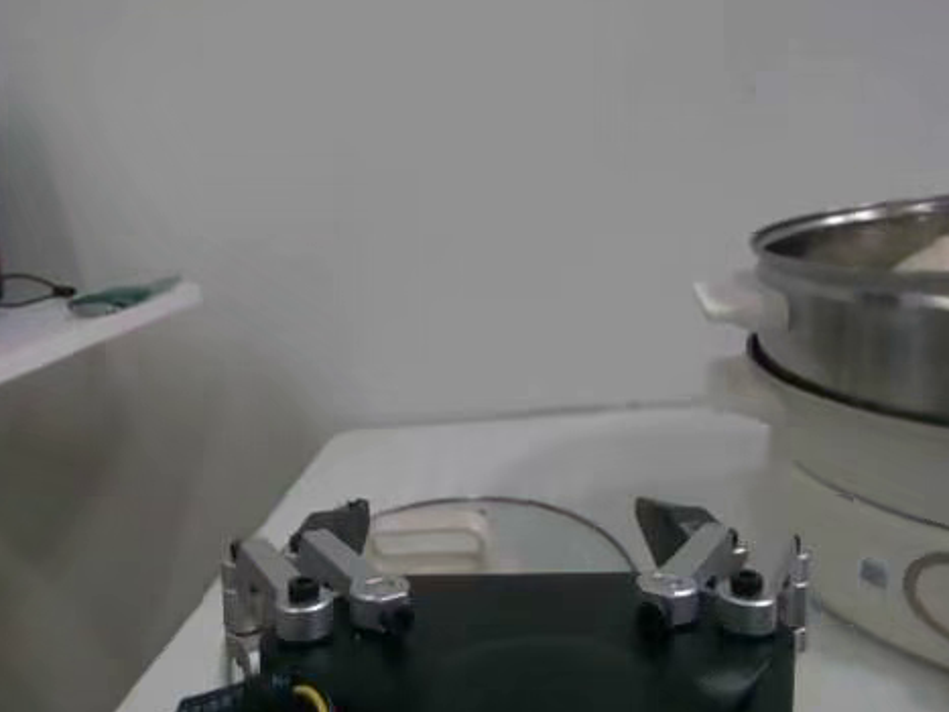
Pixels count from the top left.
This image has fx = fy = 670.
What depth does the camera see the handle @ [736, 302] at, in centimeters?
38.8 centimeters, roughly.
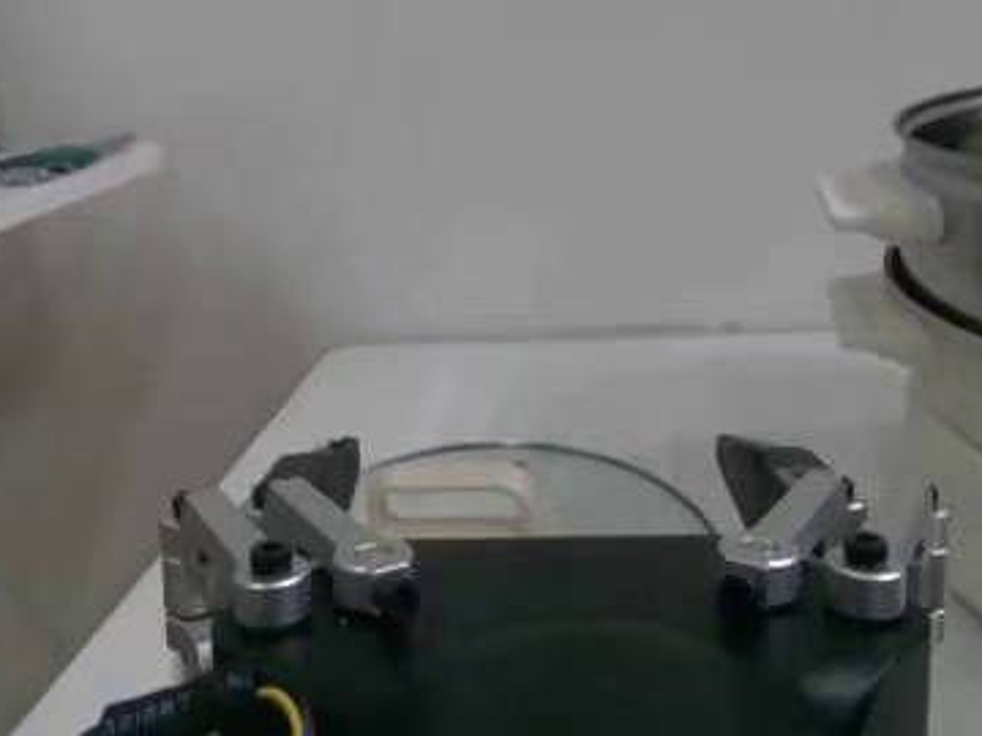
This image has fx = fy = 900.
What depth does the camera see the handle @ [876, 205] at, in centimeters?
39.0 centimeters, roughly.
